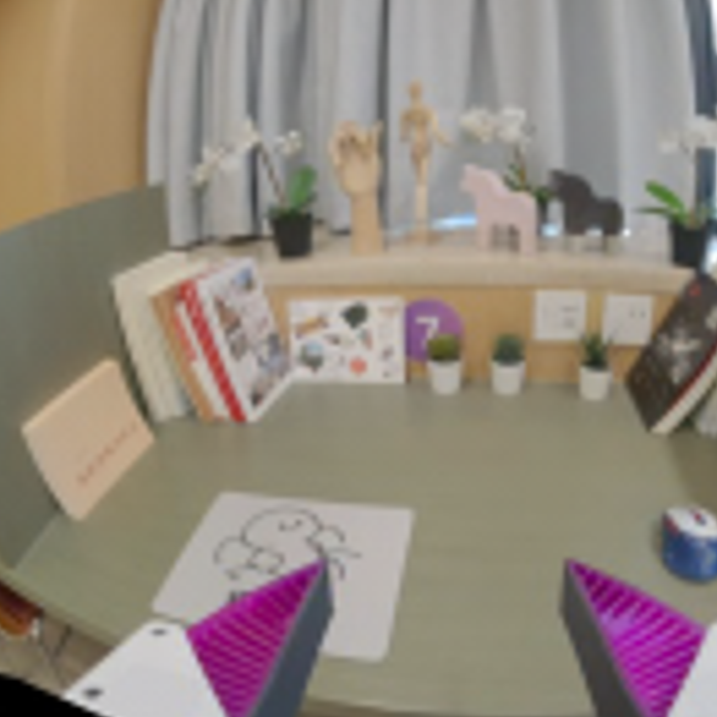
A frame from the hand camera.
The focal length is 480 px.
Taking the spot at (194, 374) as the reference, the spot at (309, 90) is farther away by 13.8 inches.
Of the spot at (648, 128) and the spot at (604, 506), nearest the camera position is the spot at (604, 506).
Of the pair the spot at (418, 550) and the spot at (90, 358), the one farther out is the spot at (90, 358).
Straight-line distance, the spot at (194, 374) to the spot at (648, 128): 43.2 inches.
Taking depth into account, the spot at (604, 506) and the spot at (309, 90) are 45.3 inches apart.
